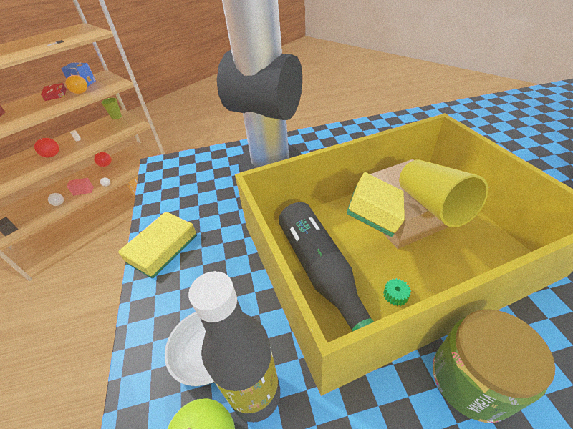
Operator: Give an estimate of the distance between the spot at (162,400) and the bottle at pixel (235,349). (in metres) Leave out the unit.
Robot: 0.209
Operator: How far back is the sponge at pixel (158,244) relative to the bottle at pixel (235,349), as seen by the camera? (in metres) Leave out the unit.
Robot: 0.269
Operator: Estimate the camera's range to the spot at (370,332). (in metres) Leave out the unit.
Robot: 0.300
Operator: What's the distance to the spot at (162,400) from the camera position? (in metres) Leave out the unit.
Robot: 0.379
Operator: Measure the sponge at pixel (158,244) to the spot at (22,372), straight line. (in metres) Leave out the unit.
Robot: 1.050
